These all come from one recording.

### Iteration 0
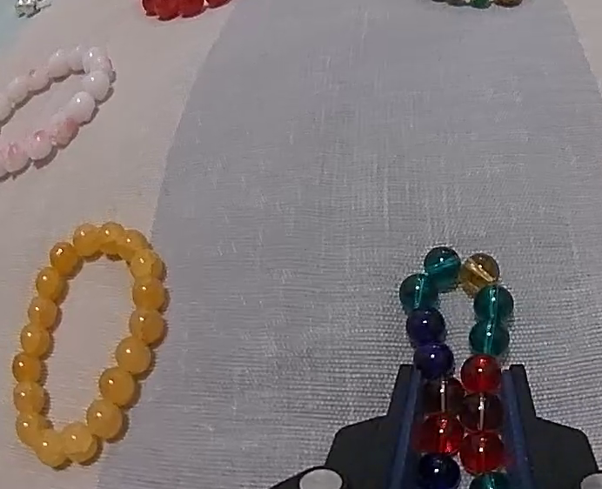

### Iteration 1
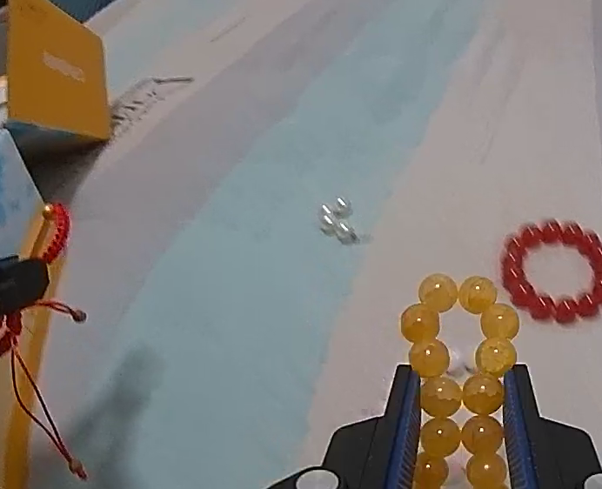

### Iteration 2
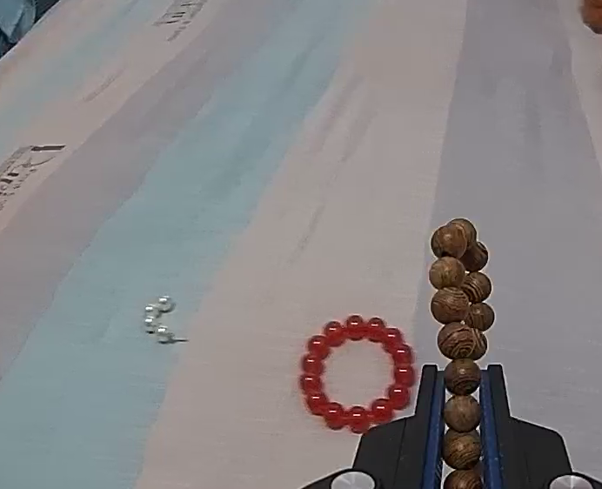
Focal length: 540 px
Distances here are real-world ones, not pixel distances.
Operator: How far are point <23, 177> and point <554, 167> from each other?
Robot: 594 mm
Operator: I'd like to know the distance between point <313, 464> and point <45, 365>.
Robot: 219 mm
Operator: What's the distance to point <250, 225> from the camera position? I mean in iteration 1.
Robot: 385 mm
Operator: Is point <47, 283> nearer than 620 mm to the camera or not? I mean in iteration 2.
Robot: Yep
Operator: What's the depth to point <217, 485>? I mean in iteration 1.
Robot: 245 mm
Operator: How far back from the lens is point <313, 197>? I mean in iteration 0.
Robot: 157 mm
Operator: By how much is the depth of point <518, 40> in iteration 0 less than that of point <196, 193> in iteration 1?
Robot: 254 mm
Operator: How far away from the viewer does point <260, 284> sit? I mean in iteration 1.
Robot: 337 mm
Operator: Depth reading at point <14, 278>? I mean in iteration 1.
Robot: 204 mm
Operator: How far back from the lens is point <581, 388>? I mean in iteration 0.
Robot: 107 mm
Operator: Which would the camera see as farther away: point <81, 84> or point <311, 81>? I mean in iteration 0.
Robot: Point <81, 84>
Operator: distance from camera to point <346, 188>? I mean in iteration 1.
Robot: 394 mm
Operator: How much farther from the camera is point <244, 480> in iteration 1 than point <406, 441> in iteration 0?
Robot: 158 mm
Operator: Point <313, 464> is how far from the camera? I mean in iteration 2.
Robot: 269 mm
